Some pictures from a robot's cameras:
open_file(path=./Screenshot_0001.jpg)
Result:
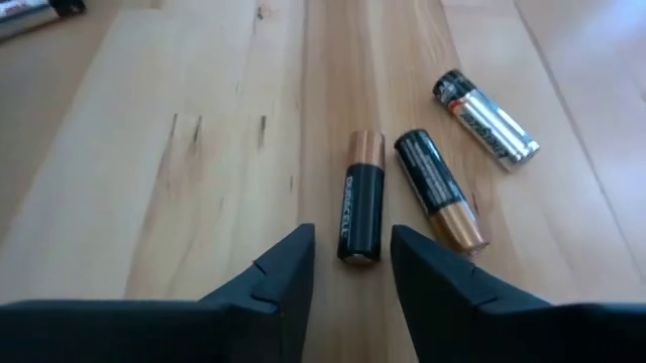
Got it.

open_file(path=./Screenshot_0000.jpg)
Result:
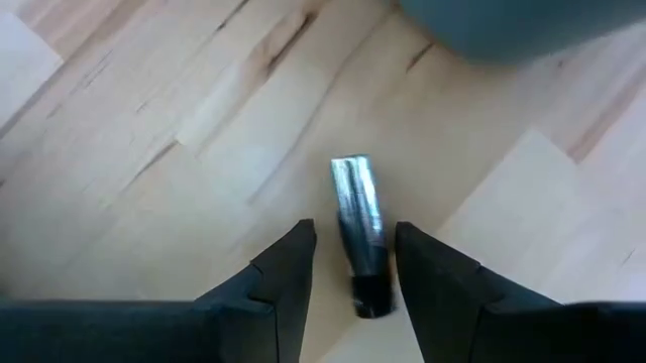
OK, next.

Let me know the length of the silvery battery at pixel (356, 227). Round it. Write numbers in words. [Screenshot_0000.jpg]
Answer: five centimetres
